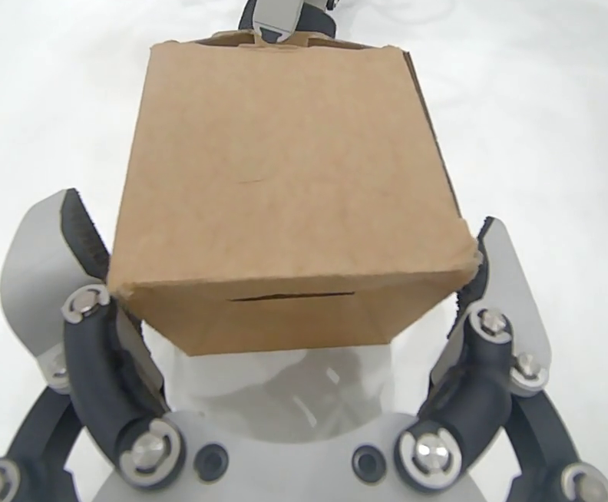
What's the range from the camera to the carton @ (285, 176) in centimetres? It's 9.0 centimetres away.
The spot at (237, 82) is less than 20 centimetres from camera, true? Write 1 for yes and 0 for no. 1
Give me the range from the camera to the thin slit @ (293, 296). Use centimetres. About 8.7 centimetres from the camera.
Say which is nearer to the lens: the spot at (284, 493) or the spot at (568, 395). The spot at (284, 493) is in front.
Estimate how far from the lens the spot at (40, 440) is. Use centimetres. Close to 7.5 centimetres.
